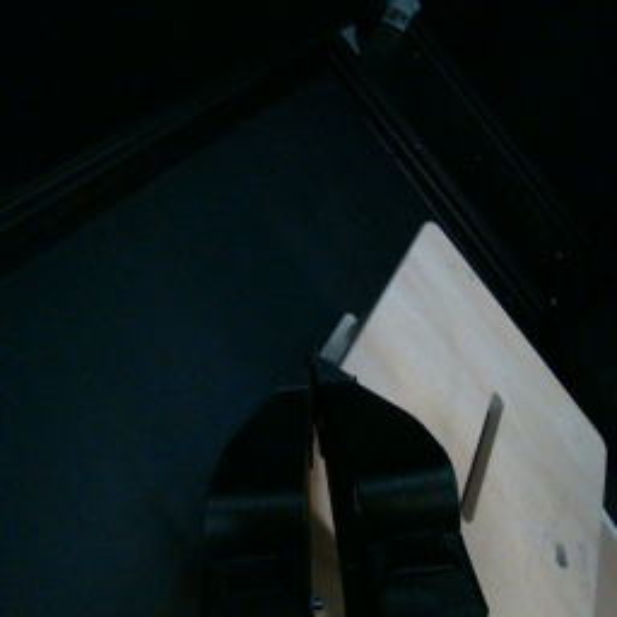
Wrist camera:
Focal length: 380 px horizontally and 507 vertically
Question: So which is further, pixel (119,596) or pixel (254,519)? Reply in plain English.
Answer: Given pixel (119,596) and pixel (254,519), the farther one from the lens is pixel (119,596).

Question: Work out how far pixel (37,512) is from the camera's viewpoint. A rough figure will do. Reply in plain English.
Answer: The depth of pixel (37,512) is 21 cm.

Question: What's the range from the camera to pixel (353,181)? A rough figure will do. Reply in plain English.
Answer: Pixel (353,181) is at a depth of 40 cm.

Question: Estimate the distance from the camera to pixel (529,232). A rough figure will do. Reply in plain English.
Answer: Seen from the camera, pixel (529,232) lies at a depth of 52 cm.

Question: What's the range from the camera to pixel (97,451)? A rough figure will do. Reply in plain English.
Answer: The depth of pixel (97,451) is 23 cm.

Question: depth from camera for pixel (131,244)
A rough figure will do. Reply in plain English.
Answer: Looking through the camera, pixel (131,244) is about 28 cm away.

